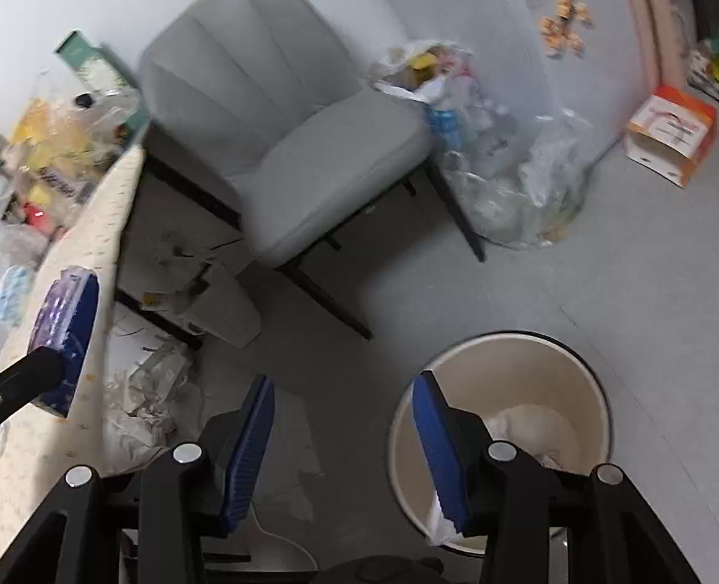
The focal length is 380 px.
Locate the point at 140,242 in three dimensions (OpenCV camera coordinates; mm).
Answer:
(-754, -168, 1153)

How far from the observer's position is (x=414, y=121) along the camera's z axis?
2.139ft

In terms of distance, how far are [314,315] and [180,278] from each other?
0.507 meters

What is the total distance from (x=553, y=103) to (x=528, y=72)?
92 millimetres

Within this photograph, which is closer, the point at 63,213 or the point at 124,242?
the point at 124,242

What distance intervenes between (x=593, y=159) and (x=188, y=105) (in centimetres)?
107.1

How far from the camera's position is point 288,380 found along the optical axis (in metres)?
1.099

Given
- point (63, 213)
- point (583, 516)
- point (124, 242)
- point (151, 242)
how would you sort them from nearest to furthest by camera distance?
point (583, 516) < point (124, 242) < point (63, 213) < point (151, 242)

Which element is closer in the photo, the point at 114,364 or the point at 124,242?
the point at 124,242

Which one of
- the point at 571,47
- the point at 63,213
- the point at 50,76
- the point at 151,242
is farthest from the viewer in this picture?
the point at 151,242

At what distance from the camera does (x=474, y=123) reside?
855 millimetres

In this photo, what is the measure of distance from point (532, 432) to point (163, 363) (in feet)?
4.449

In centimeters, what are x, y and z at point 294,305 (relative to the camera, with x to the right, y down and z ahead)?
(-21.4, 4.6, 123.8)

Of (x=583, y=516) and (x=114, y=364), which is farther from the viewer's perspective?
(x=114, y=364)

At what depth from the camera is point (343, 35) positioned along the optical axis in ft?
3.112

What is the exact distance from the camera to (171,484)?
0.064m

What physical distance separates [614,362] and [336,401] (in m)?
0.685

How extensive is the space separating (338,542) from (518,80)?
3.859 ft

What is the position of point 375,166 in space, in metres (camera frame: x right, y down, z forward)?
(0.031, -0.223, 0.653)

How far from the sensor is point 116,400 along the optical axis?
1320 millimetres

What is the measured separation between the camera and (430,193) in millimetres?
1154

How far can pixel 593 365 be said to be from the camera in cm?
67.1

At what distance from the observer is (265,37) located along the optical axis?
763 mm
